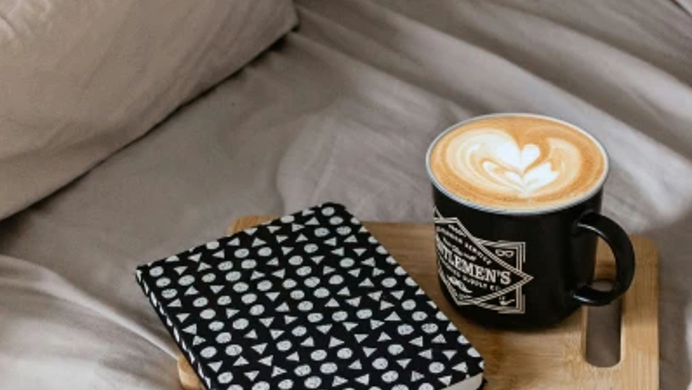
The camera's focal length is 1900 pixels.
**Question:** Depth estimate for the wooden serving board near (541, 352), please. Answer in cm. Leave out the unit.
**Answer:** 96.0

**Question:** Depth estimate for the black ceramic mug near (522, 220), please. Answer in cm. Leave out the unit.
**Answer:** 92.6

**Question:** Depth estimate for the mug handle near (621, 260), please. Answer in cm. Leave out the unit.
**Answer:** 94.8

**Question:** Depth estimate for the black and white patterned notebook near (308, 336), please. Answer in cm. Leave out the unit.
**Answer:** 93.5

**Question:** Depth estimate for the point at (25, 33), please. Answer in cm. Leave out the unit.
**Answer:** 103.7

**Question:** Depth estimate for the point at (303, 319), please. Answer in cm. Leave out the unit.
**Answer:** 94.4

